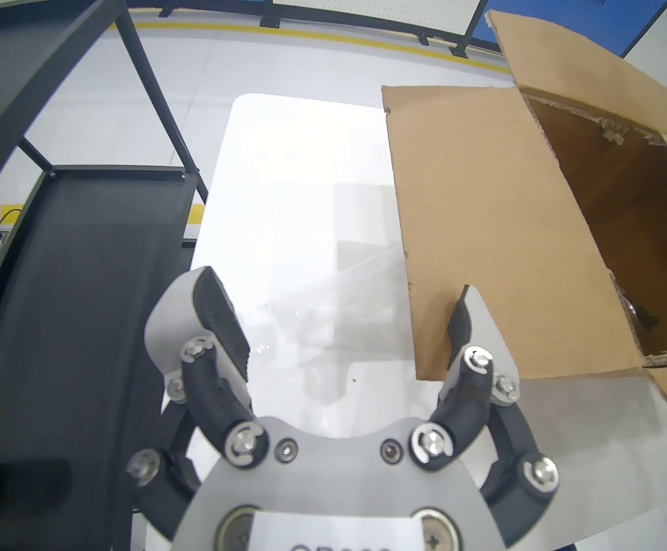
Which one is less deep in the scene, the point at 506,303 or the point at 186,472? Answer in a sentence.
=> In the depth comparison of the point at 506,303 and the point at 186,472, the closer one is the point at 186,472.
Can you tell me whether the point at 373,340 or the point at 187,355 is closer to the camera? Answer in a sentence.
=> Comparing the point at 373,340 with the point at 187,355, the nearer to the camera is the point at 187,355.
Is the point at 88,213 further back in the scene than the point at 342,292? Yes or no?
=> yes
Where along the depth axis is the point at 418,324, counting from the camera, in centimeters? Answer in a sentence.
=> Looking through the camera, the point at 418,324 is about 12.7 cm away.
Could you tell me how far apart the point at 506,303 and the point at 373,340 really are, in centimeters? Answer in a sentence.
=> The direct distance between the point at 506,303 and the point at 373,340 works out to 15.3 cm.
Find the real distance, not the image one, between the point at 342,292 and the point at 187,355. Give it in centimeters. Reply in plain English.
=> Straight-line distance, the point at 342,292 to the point at 187,355: 21.0 cm.
